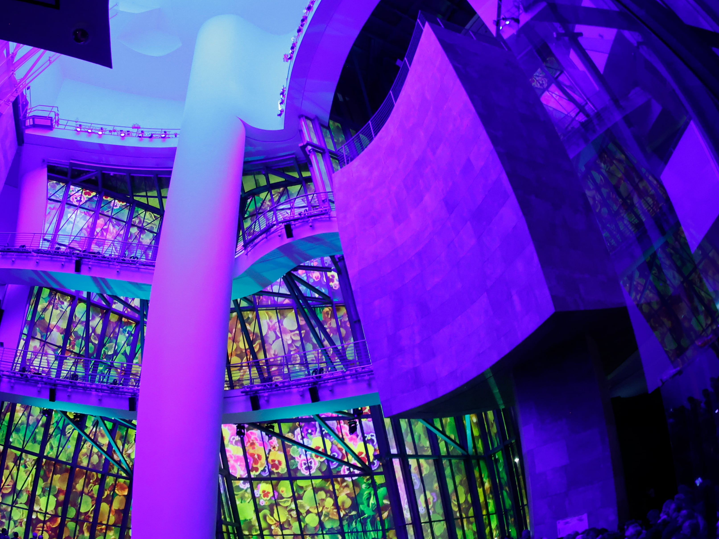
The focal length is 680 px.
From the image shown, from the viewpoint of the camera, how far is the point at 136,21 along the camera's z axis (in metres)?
28.3

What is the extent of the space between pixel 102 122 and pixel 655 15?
27.2 m

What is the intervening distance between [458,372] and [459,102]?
5.36m

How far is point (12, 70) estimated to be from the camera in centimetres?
1632

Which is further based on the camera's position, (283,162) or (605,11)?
(283,162)

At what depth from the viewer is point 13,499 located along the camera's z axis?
2603 centimetres

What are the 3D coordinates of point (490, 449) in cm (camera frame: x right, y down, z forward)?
(434, 605, 2347)

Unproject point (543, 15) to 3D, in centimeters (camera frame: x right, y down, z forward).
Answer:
(168, -235, 656)

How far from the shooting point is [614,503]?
11.4m

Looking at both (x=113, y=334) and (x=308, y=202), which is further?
(x=113, y=334)

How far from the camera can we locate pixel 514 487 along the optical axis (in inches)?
849

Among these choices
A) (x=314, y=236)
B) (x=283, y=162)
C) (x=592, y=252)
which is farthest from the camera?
(x=283, y=162)

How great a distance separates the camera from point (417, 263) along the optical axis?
15.4m

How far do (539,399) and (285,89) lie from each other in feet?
46.8

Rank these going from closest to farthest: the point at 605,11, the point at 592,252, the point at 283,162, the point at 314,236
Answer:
1. the point at 605,11
2. the point at 592,252
3. the point at 314,236
4. the point at 283,162

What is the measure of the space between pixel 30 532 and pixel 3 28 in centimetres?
2701

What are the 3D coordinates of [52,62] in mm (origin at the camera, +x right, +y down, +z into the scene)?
(-10897, -7372, 23481)

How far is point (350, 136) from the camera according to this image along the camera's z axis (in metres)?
25.7

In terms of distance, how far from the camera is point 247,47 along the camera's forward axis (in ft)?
79.7

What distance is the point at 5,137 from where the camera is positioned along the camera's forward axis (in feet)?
75.5

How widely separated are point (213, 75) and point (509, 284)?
14451mm

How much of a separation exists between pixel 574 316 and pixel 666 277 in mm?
6236

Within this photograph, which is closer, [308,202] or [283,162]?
[308,202]
